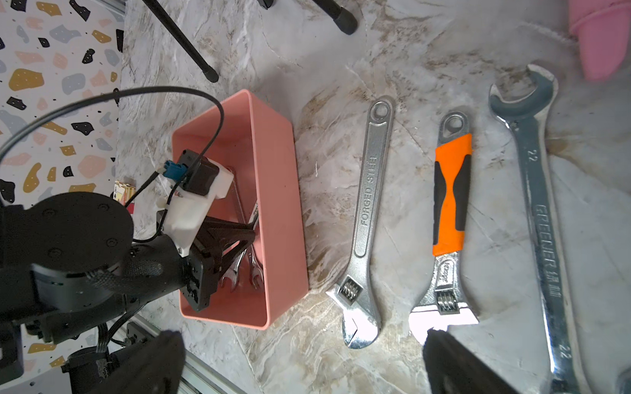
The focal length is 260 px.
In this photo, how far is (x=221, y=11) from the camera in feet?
1.398

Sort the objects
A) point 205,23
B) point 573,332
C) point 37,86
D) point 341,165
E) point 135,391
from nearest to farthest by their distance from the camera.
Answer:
point 135,391
point 573,332
point 341,165
point 205,23
point 37,86

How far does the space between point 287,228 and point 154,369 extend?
21.9 cm

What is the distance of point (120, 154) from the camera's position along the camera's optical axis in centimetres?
63.5

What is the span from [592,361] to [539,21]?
243 millimetres

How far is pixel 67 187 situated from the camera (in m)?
0.630

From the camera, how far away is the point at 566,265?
0.201m

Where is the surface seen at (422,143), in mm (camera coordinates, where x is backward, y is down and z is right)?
(-255, -49, 104)

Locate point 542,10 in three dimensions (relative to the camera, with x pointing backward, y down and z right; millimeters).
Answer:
(-212, -139, 180)

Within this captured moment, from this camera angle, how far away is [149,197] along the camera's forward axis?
0.545m

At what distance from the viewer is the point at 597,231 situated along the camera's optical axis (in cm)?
19.2

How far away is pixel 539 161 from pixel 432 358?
192 mm

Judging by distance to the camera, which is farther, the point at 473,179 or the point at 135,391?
the point at 473,179

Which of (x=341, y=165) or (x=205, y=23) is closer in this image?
(x=341, y=165)

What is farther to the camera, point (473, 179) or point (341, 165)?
point (341, 165)

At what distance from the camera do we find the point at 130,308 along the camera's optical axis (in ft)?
0.736

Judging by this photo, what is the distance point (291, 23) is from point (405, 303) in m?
0.352

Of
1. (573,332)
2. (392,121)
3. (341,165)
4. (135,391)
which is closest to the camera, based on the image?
(135,391)

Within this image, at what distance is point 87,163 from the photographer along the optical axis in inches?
25.89

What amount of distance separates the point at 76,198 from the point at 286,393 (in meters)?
0.316

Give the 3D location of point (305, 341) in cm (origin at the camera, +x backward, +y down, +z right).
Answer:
(-31.9, 16.9, -1.3)

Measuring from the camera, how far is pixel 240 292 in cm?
35.7

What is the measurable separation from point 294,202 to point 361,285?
11.7cm
